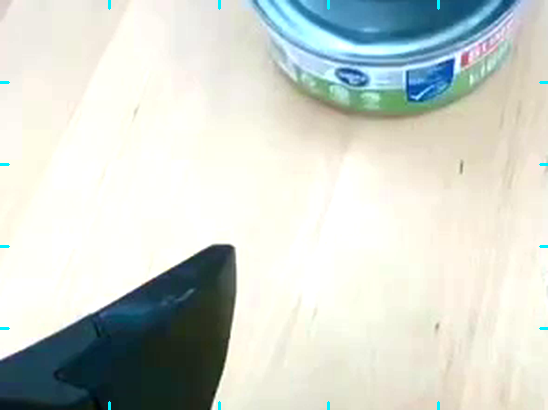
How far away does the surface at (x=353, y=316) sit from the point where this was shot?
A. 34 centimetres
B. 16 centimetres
B. 16 centimetres
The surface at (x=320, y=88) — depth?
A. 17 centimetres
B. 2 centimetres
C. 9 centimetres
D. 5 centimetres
A. 17 centimetres
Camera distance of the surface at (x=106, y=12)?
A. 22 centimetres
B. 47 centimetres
A. 22 centimetres
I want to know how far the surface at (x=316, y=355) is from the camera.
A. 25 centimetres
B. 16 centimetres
B. 16 centimetres
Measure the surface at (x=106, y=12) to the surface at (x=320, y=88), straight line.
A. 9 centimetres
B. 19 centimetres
A. 9 centimetres
